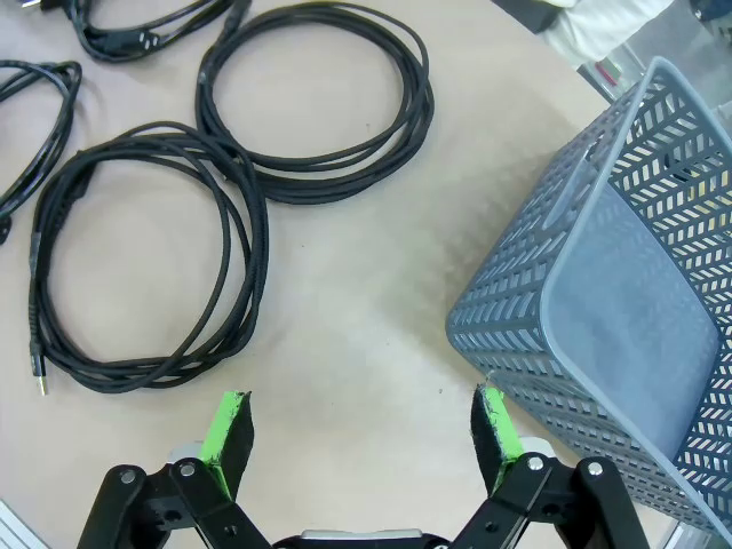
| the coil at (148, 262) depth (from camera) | 9.3 inches. |
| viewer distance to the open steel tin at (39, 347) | Can't see any open steel tin. |
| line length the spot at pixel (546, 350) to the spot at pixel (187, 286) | 8.0 inches. |
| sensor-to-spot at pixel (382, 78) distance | 11.2 inches. |
